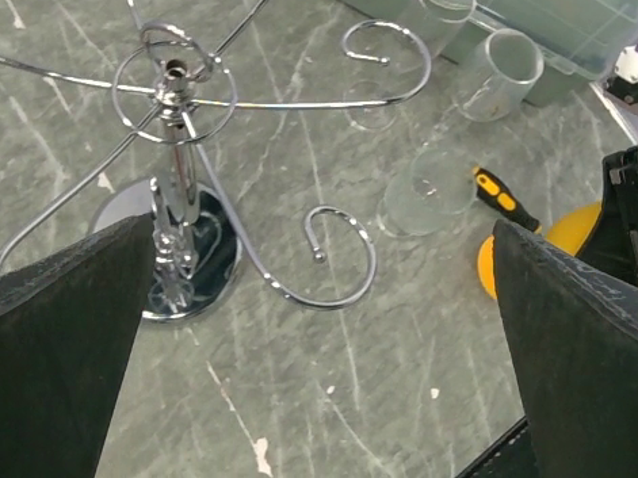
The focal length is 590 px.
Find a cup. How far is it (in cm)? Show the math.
Location: (500, 69)
Edges: (472, 52), (520, 100)
Size in the image = √((520 − 472)² + (100 − 52)²) = 68 px
Physical size ≈ 6.4 cm
Distance from the camera = focal length × physical size ÷ size in the image = 590 × 6.4 ÷ 68 = 55.5 cm
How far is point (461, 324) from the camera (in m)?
0.613
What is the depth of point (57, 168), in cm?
55.9
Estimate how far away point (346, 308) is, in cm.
58.7
